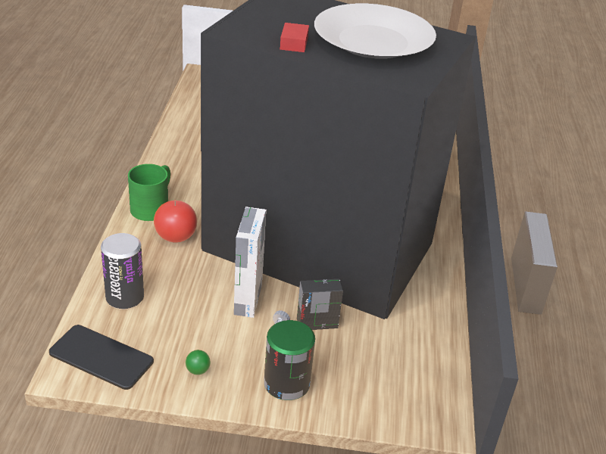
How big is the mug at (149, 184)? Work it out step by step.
Actual size ~ 11.3 cm
Endpoints: (149, 163), (149, 220)
Size in the image = 220 - 163 = 57 px
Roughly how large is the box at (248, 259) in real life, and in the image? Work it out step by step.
Actual size ~ 19.0 cm
Endpoints: (245, 315), (252, 207)
Size in the image = sqrt((252 - 245)**2 + (315 - 207)**2) = 108 px
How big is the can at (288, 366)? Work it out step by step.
Actual size ~ 12.6 cm
Endpoints: (286, 400), (292, 320)
Size in the image = sqrt((292 - 286)**2 + (400 - 320)**2) = 80 px
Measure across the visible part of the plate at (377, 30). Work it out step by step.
Actual size ~ 19.2 cm
Endpoints: (314, 23), (435, 38)
Size in the image = sqrt((435 - 314)**2 + (38 - 23)**2) = 122 px
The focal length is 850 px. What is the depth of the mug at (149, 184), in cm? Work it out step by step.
Distance = focal length * actual size / size in the image = 850 * 11.3 / 57 = 168.5 cm
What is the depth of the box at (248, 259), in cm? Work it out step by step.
Distance = focal length * actual size / size in the image = 850 * 19.0 / 108 = 149.5 cm
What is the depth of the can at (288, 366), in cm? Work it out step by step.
Distance = focal length * actual size / size in the image = 850 * 12.6 / 80 = 133.9 cm
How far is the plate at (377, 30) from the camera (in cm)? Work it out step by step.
Distance = focal length * actual size / size in the image = 850 * 19.2 / 122 = 133.8 cm
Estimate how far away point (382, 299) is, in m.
1.462
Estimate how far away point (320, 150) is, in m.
1.348
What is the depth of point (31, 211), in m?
2.985
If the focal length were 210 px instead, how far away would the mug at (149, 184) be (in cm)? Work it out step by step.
Distance = focal length * actual size / size in the image = 210 * 11.3 / 57 = 41.6 cm
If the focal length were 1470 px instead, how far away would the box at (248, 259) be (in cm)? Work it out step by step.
Distance = focal length * actual size / size in the image = 1470 * 19.0 / 108 = 258.6 cm
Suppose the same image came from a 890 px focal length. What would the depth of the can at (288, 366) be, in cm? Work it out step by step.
Distance = focal length * actual size / size in the image = 890 * 12.6 / 80 = 140.2 cm
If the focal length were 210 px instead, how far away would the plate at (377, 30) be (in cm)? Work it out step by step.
Distance = focal length * actual size / size in the image = 210 * 19.2 / 122 = 33.0 cm
